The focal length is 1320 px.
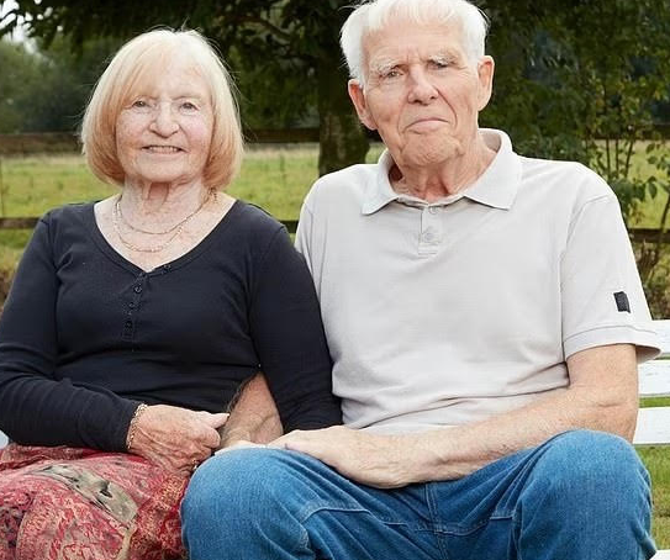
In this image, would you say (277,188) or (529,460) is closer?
(529,460)

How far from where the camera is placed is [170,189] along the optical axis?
3209mm

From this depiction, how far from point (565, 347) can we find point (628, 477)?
0.51 m

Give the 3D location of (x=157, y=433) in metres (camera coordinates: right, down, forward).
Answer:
(-0.39, 0.34, 2.90)

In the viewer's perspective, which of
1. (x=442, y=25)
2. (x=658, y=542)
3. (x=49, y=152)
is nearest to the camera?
(x=442, y=25)

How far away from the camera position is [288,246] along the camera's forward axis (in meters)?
3.10

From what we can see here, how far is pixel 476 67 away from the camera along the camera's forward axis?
305 cm

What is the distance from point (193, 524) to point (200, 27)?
4608mm

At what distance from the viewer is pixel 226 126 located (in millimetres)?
3178

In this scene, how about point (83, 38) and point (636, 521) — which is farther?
point (83, 38)

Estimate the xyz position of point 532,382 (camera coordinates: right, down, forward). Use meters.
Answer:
(0.43, 0.23, 2.90)

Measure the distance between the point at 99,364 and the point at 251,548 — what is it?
80cm

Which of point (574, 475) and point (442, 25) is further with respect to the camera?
point (442, 25)

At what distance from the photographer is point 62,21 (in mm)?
7418

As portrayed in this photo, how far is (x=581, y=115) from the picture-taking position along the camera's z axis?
7.81 meters

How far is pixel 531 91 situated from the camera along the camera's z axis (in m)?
7.42

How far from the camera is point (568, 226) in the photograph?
2.90 metres

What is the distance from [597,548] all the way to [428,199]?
3.30 feet

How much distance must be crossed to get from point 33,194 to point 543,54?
704cm

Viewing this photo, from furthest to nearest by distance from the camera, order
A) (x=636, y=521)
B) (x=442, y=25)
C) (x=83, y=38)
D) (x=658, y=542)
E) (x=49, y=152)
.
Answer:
1. (x=49, y=152)
2. (x=83, y=38)
3. (x=658, y=542)
4. (x=442, y=25)
5. (x=636, y=521)

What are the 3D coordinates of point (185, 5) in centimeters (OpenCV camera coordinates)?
(-79, -145, 692)

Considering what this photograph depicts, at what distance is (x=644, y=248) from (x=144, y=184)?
18.0 ft

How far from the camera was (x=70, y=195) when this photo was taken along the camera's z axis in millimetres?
13546
